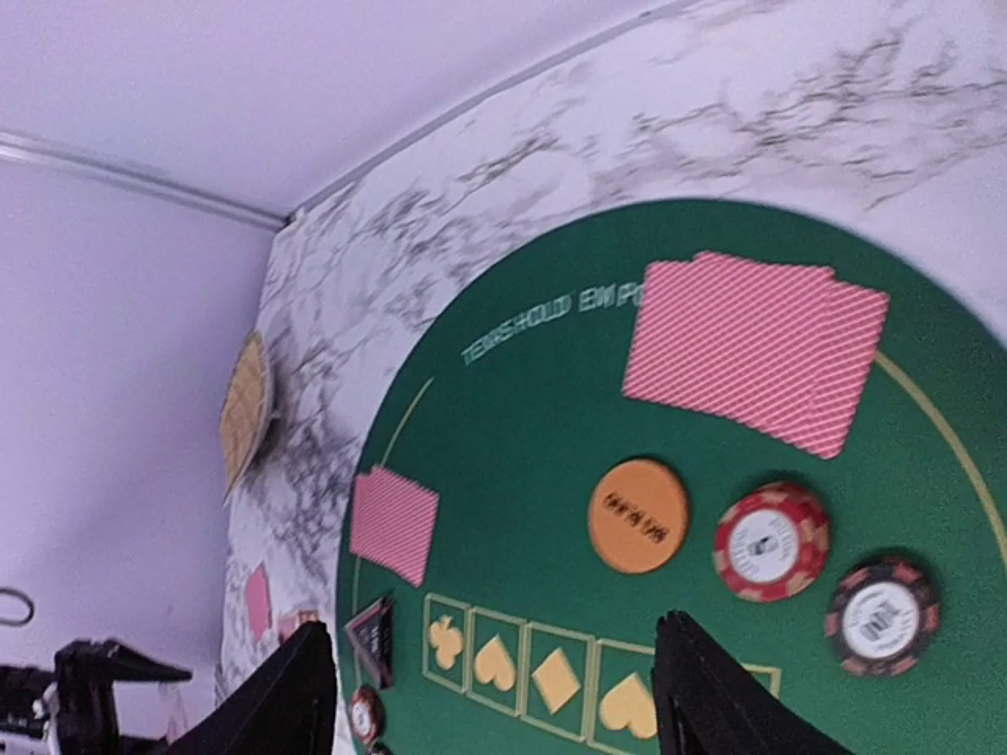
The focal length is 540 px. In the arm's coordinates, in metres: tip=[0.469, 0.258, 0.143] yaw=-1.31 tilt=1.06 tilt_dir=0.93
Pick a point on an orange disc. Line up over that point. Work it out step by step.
Orange disc: at (638, 515)
Spot straight below the gripper: (745, 579)
Error right in the picture ≈ -0.051 m
Error up in the picture ≈ 0.028 m
Picture right, in the arm's axes = (cos(yaw), sin(yaw)) = (cos(-1.31), sin(-1.31)) = (0.258, -0.966)
Picture up, in the arm's axes = (-sin(yaw), cos(yaw)) = (0.966, 0.258)
Move = error right * picture right + error up * picture up = -0.051 * (0.258, -0.966) + 0.028 * (0.966, 0.258) = (0.014, 0.056) m
Target = tip + move = (0.469, 0.258) + (0.014, 0.056) = (0.483, 0.314) m
Length of the move = sqrt(0.014^2 + 0.056^2) = 0.058 m
Lined up already (within 0.02 m)? 0.058 >= 0.02, so no
